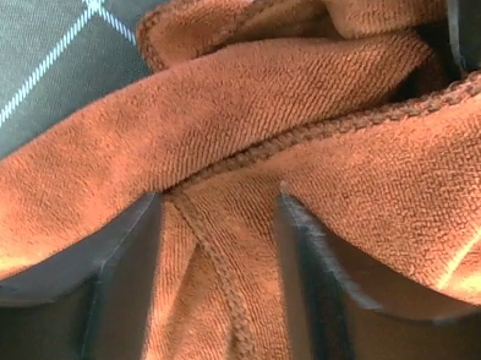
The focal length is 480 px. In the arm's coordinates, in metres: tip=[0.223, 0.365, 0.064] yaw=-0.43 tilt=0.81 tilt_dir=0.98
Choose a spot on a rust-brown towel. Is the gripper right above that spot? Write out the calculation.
Rust-brown towel: at (310, 86)
Spot straight below the gripper: (216, 210)
Offset right in the picture ≈ 0.021 m
Offset up in the picture ≈ 0.037 m
Picture right, in the arm's axes = (cos(yaw), sin(yaw)) = (cos(-0.43), sin(-0.43)) = (0.909, -0.417)
Picture up, in the arm's axes = (-sin(yaw), cos(yaw)) = (0.417, 0.909)
Move = offset right * picture right + offset up * picture up = 0.021 * (0.909, -0.417) + 0.037 * (0.417, 0.909) = (0.035, 0.025) m
New position = tip + move = (0.223, 0.365) + (0.035, 0.025) = (0.258, 0.390) m
Length of the move = sqrt(0.035^2 + 0.025^2) = 0.043 m
Lined up (within 0.02 m)? 0.043 >= 0.02, so no
